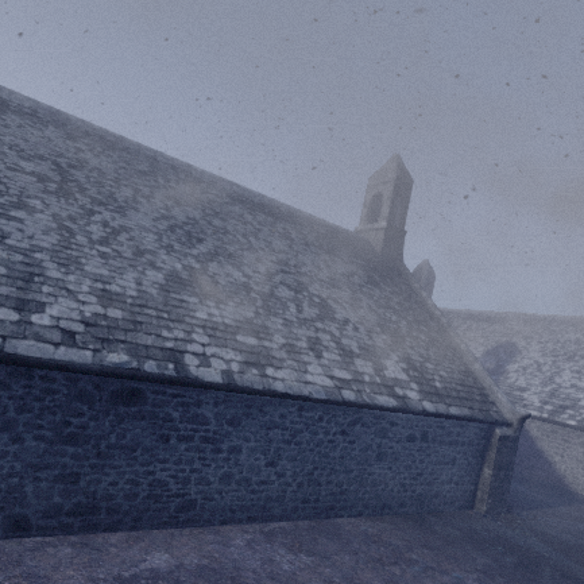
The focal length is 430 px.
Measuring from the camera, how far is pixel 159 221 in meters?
11.1

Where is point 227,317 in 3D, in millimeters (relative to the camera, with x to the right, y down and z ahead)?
(-1503, 617, 9736)

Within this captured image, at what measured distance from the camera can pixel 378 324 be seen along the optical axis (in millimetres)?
13911

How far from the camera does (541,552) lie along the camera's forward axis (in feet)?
36.4

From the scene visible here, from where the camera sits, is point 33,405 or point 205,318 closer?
point 33,405

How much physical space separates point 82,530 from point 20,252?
5049mm

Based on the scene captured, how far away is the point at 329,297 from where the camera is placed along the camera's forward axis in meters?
13.3

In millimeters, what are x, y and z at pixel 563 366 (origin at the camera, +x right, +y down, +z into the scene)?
(14550, 4135, 24338)

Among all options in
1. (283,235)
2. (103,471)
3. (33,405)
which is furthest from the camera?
(283,235)

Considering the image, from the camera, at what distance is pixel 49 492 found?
6520mm

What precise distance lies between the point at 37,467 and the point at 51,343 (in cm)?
200

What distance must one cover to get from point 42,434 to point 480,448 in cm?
1244

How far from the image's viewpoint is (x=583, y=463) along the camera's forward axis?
65.6 ft

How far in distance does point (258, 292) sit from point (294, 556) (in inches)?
241

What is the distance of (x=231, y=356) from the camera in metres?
8.86

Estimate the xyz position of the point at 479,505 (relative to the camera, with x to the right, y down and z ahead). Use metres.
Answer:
(5.77, 6.66, 13.43)

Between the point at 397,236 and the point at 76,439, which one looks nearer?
the point at 76,439

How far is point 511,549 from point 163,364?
32.4ft

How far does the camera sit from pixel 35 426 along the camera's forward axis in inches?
253

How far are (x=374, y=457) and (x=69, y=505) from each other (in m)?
7.17

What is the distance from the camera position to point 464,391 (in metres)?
14.0

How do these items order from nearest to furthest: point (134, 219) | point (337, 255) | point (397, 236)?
point (134, 219) < point (337, 255) < point (397, 236)

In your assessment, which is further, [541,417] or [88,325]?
[541,417]
